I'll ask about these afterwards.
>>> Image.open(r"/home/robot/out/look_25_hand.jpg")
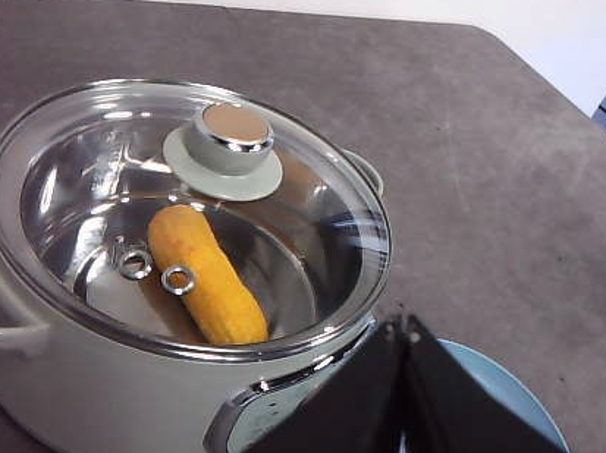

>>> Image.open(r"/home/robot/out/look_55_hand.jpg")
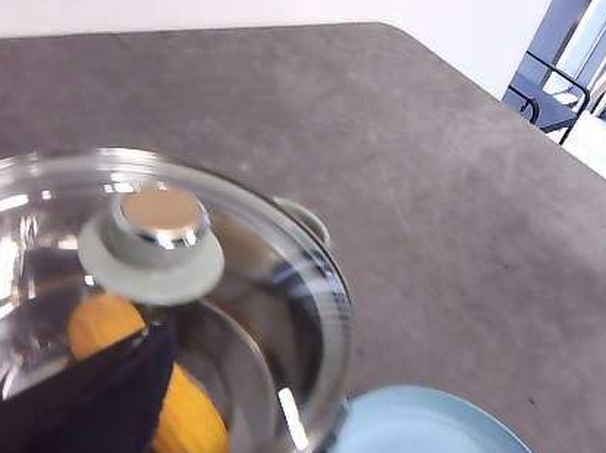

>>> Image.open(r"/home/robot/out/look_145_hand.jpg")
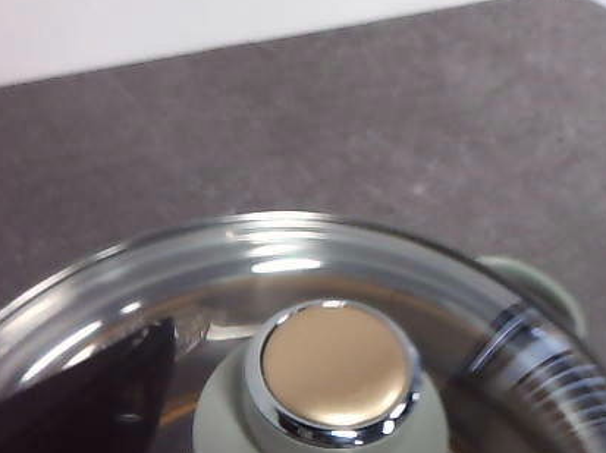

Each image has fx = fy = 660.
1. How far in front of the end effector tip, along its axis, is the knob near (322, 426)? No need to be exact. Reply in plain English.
Along where the gripper points, the separation between its tips and the knob near (322, 426) is 2 cm.
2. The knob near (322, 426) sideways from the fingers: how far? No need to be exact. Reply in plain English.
Measured sideways from the fingers, the position of the knob near (322, 426) is 2 cm left.
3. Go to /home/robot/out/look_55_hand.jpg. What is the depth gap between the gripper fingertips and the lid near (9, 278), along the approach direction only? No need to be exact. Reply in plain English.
The along-axis distance from the fingertips to the lid near (9, 278) works out to 24 cm.
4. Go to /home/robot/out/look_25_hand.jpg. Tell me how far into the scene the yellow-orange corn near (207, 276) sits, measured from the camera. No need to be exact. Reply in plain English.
In camera coordinates, the yellow-orange corn near (207, 276) has a depth of 43 cm.
